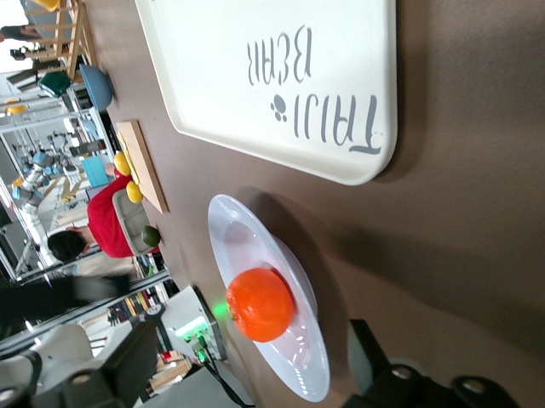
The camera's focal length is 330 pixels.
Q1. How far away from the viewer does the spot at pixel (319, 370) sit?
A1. 0.275m

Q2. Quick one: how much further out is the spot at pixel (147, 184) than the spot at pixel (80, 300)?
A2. 0.535m

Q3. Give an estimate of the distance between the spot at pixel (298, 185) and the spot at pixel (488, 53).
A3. 0.158m

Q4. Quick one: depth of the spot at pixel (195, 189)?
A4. 0.535m

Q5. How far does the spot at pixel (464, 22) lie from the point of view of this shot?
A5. 0.118m

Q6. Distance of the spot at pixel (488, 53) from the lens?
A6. 0.115m

